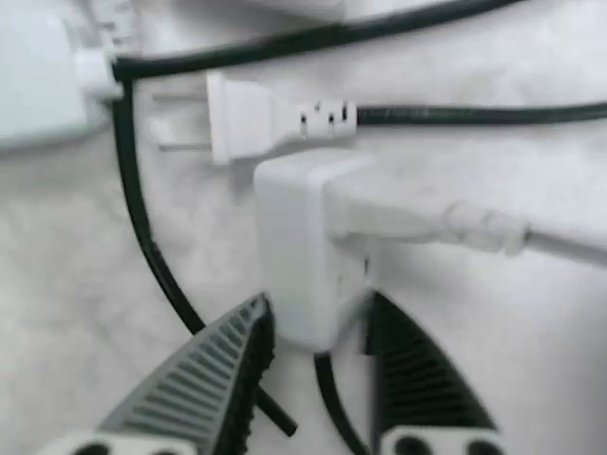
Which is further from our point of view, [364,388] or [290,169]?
[364,388]

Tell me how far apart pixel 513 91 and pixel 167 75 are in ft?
0.28

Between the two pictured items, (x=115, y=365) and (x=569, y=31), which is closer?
(x=569, y=31)

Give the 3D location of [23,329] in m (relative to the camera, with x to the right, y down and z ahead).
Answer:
(-0.087, 0.034, 0.138)

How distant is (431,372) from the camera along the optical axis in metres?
0.10

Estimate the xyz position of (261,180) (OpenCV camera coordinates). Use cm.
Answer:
(-0.8, -1.0, 10.6)

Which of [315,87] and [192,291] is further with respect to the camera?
[192,291]

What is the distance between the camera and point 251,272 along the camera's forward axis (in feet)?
0.42

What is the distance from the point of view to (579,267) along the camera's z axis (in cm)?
12.1

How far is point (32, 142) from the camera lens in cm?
11.4

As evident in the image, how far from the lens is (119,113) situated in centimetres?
11.2

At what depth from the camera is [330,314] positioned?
11.5 cm

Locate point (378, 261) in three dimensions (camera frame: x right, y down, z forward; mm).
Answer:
(24, 11, 123)

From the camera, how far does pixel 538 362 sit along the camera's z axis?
13.2 cm

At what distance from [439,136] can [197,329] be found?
0.09 metres

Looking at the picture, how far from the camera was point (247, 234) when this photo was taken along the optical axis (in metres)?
0.12

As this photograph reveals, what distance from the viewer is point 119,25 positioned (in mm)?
105

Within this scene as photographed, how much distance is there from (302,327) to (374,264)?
27 mm

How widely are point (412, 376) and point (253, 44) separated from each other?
8.6 cm

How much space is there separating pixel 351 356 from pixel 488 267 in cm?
4.8

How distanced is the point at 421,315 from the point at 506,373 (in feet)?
0.11
